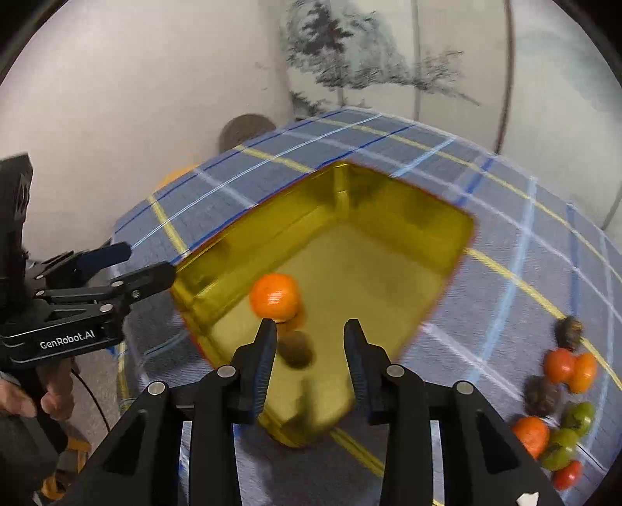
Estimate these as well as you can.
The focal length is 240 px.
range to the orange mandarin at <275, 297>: 176 millimeters
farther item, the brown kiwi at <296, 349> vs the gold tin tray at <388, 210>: The gold tin tray
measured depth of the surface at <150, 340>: 192 millimeters
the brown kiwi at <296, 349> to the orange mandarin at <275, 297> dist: 44 millimeters
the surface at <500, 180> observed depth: 297 millimeters
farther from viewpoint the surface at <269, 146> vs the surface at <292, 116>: The surface at <292, 116>
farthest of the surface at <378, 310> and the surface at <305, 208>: The surface at <305, 208>
